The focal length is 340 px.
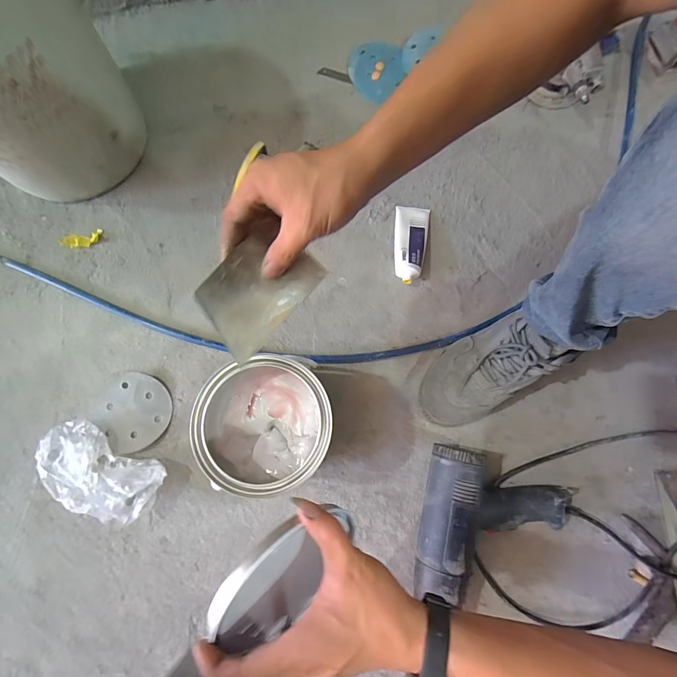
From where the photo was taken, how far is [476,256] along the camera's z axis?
0.57 meters

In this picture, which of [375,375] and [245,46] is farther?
[245,46]

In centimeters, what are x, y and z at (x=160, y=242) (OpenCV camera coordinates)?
(-29.4, -16.0, 56.0)

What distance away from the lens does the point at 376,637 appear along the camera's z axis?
23.2 cm

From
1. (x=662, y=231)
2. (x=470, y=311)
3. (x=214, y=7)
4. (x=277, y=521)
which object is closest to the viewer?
(x=662, y=231)

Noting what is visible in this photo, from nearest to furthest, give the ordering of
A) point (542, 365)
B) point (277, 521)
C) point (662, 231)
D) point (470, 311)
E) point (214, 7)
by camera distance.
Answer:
point (662, 231) < point (542, 365) < point (277, 521) < point (470, 311) < point (214, 7)

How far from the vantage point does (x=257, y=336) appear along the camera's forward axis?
30.3 centimetres

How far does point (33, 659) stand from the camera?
446 millimetres

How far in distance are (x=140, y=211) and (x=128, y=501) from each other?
1.468 ft

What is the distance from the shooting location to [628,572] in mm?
466

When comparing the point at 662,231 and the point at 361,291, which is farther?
the point at 361,291

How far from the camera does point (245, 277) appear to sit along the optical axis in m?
0.29

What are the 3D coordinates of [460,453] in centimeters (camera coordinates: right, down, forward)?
(15.7, 14.8, 43.6)

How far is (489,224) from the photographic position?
22.84 inches

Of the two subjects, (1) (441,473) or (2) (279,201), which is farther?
(1) (441,473)

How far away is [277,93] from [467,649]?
0.78 meters

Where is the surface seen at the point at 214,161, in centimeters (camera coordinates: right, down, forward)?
(-22.4, -31.9, 61.0)

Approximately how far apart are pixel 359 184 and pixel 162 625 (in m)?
0.60

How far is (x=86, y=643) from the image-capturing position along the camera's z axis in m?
0.45

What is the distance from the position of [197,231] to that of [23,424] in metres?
0.39

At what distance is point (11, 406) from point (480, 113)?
713 millimetres

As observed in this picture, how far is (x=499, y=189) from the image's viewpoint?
1.978 feet

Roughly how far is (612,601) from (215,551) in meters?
0.55
